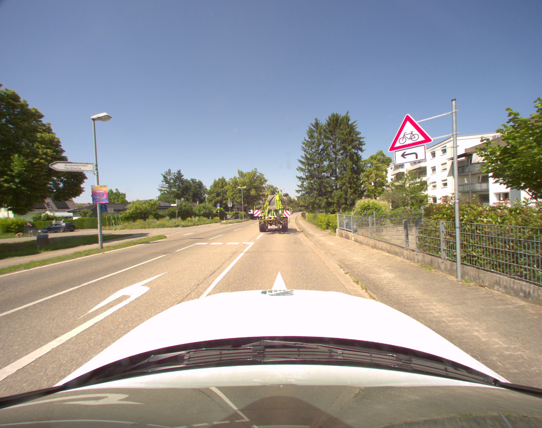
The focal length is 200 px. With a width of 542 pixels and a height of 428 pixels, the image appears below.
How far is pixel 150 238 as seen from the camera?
13502mm

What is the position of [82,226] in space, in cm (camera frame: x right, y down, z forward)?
(-3444, 234, 3641)

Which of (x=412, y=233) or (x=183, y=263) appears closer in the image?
(x=412, y=233)

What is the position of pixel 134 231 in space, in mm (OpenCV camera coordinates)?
(-14520, 1948, 21041)

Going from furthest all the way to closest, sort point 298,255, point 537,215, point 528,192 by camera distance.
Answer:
1. point 298,255
2. point 528,192
3. point 537,215

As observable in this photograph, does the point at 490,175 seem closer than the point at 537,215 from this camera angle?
No

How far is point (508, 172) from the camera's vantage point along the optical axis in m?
3.73

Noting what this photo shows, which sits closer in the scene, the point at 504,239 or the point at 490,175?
the point at 504,239

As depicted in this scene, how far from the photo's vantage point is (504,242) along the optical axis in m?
3.36

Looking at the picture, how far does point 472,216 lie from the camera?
409 cm

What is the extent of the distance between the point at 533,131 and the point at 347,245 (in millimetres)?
6316

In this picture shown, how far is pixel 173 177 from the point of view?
257 feet

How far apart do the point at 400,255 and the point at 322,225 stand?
9.75 meters

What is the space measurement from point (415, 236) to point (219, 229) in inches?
690

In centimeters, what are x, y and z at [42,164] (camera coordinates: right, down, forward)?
(-1349, -278, 1175)

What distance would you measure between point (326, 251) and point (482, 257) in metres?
4.48

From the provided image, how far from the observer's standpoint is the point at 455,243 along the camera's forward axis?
423 cm

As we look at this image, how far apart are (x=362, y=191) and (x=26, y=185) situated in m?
39.6

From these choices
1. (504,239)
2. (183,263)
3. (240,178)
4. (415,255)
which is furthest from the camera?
(240,178)

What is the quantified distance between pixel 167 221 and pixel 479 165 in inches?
1230

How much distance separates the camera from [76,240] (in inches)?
597

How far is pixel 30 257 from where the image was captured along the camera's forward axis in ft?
30.9

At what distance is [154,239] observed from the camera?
12600 millimetres
